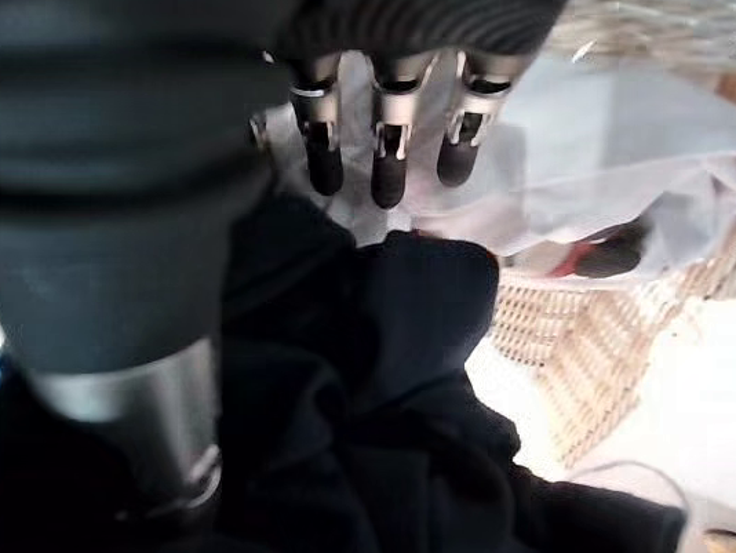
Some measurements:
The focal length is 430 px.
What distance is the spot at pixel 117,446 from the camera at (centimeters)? 6.4 centimetres
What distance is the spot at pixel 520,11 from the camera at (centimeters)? 7.9 centimetres
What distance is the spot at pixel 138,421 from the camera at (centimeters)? 6.3 centimetres
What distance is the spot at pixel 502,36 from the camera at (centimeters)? 8.4 centimetres
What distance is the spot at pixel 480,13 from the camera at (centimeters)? 7.7 centimetres
